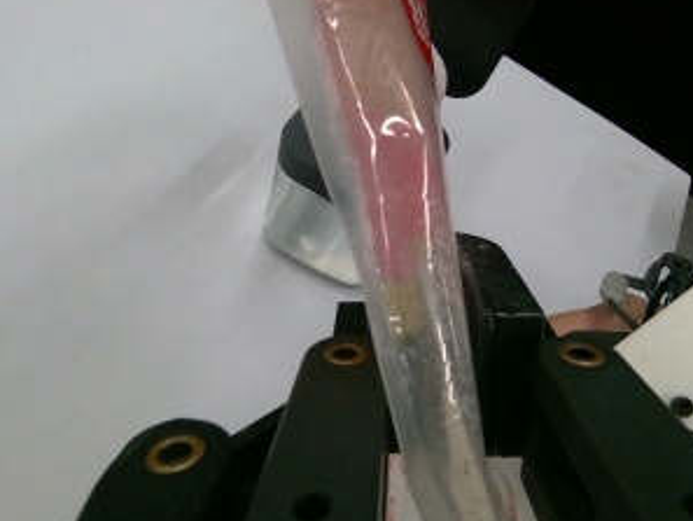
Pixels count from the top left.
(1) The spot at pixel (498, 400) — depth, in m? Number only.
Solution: 0.077
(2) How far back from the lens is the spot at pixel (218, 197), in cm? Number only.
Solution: 30.9
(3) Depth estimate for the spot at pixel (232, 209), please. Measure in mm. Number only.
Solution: 307
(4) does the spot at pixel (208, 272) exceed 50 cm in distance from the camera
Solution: No
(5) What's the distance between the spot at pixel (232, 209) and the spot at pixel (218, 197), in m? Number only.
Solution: 0.011
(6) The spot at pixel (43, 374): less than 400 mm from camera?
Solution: Yes
